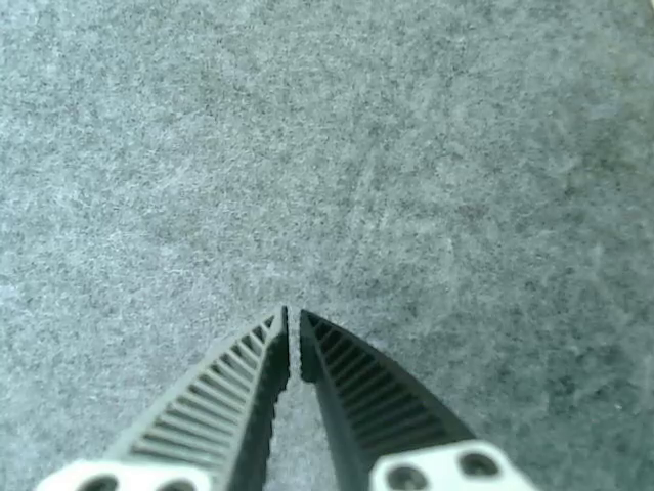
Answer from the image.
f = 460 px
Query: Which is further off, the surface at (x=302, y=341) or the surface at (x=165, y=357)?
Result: the surface at (x=165, y=357)
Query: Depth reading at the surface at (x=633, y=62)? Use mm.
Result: around 161 millimetres
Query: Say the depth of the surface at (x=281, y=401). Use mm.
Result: around 156 millimetres
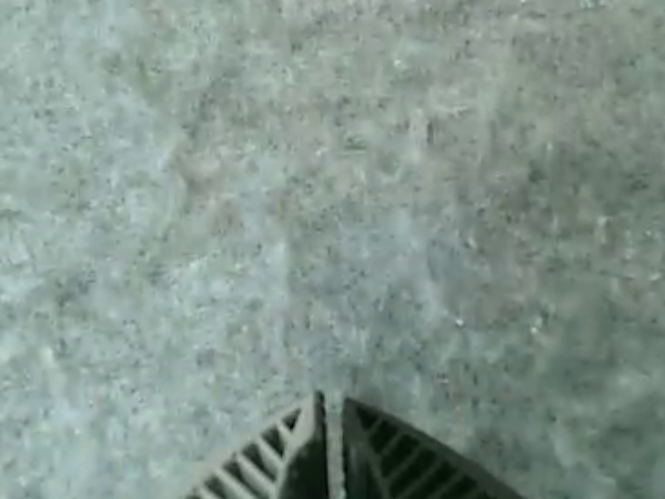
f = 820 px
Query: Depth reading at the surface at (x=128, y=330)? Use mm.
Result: around 160 millimetres
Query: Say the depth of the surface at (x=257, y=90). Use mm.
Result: around 172 millimetres
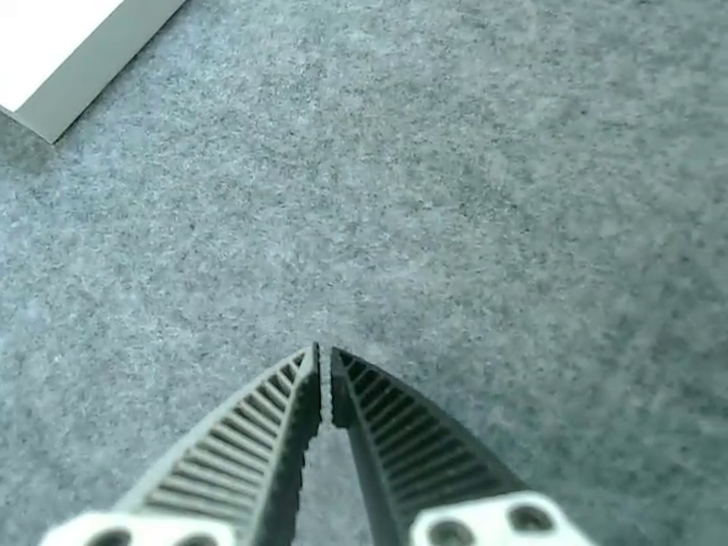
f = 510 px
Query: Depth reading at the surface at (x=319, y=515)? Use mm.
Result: around 145 millimetres
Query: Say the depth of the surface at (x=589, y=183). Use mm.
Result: around 169 millimetres
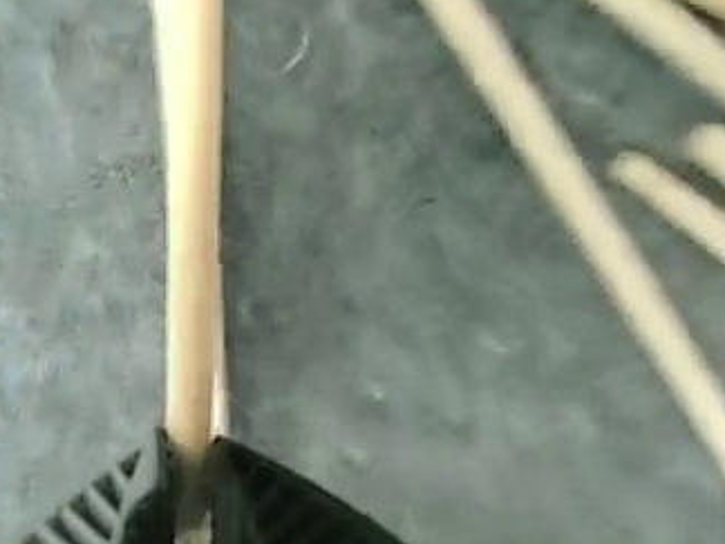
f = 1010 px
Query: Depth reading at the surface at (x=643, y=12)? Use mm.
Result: around 136 millimetres
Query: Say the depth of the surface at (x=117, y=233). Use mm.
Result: around 137 millimetres
